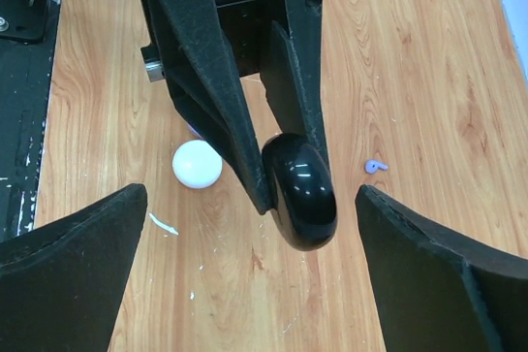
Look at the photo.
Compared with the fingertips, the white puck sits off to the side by 2.5 inches to the left.
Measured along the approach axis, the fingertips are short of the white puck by 5.7 inches.
